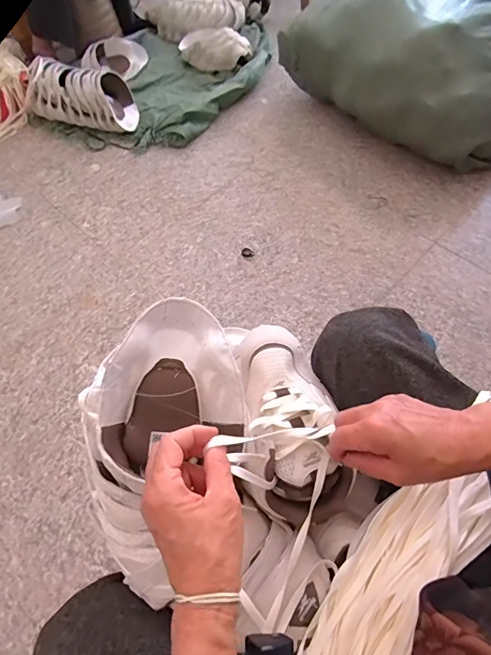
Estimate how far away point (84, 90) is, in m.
1.301
